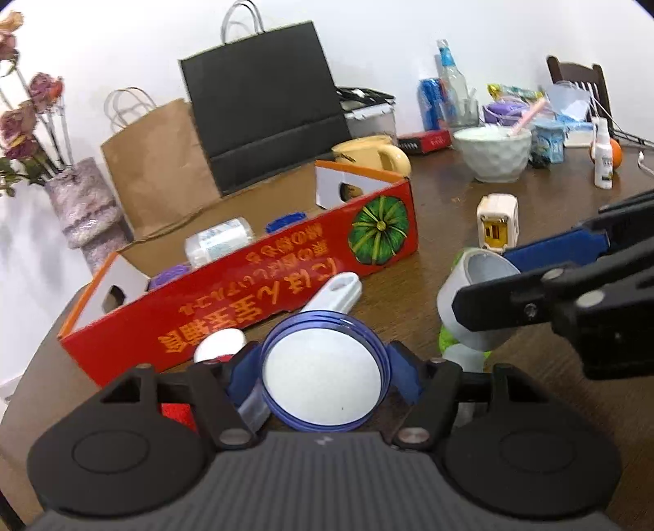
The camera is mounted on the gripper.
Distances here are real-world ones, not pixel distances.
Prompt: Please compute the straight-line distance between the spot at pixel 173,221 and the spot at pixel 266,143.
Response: Approximately 22.7 cm.

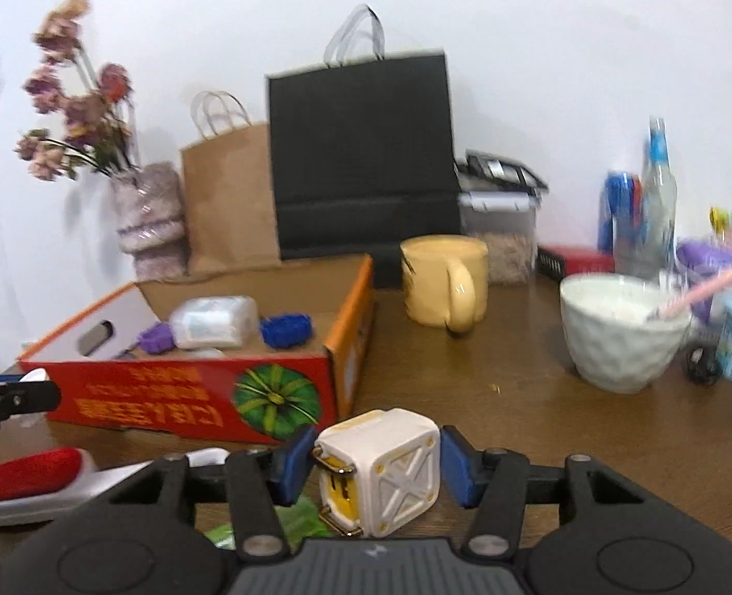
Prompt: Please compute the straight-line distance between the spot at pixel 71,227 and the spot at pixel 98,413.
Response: Approximately 78.0 cm.

